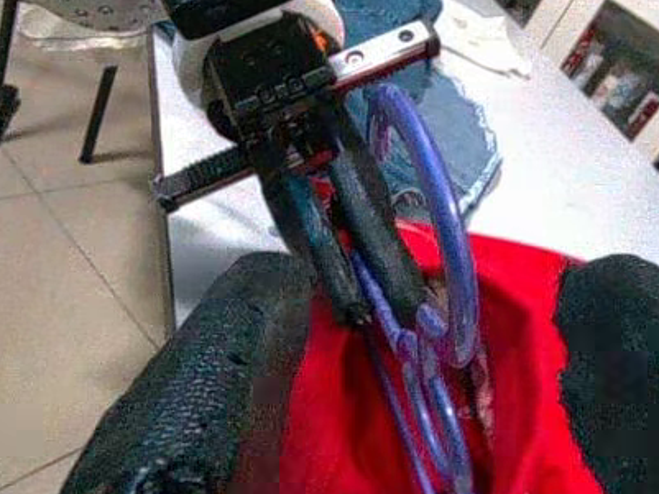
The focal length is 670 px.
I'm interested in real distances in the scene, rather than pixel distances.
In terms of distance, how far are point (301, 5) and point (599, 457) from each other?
195mm

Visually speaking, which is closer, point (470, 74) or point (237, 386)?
point (237, 386)

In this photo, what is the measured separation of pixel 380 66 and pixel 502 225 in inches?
14.88

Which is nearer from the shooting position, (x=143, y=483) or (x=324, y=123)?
(x=143, y=483)

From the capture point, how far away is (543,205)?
2.151 feet

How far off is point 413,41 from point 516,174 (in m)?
0.476

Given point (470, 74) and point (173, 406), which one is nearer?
point (173, 406)

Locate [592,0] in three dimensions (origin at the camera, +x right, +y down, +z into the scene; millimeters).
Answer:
(532, -499, 1279)

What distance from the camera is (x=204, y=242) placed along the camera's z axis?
395mm

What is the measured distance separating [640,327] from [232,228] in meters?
0.349

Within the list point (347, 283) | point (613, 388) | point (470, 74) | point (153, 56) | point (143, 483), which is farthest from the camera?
point (470, 74)

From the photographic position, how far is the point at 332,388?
9.95 inches

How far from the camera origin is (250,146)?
23.4 cm

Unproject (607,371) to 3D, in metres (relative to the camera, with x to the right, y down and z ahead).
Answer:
(0.036, 0.016, 0.083)

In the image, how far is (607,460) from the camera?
0.265 feet

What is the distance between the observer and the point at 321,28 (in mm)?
251

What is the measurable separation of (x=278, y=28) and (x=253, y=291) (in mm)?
167

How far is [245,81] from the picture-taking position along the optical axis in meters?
0.226

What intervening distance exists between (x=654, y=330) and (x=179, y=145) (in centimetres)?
41.1

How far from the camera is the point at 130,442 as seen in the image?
0.205ft

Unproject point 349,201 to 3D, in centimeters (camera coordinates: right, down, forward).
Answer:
(0.7, -1.6, 22.7)

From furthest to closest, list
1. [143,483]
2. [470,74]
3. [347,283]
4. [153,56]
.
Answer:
[470,74], [153,56], [347,283], [143,483]

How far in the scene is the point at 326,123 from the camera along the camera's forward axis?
23.0 centimetres
